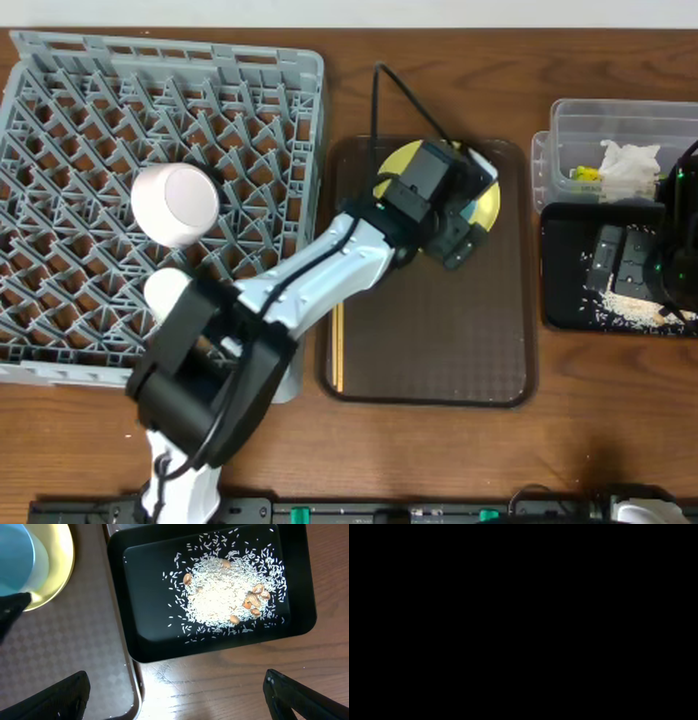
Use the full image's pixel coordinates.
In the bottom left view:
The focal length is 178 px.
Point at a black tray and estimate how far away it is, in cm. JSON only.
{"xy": [142, 606], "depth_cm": 28.4}
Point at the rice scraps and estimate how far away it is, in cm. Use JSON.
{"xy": [224, 595], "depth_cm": 27.5}
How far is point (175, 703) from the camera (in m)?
0.300
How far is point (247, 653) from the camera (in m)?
0.292
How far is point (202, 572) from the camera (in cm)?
27.7
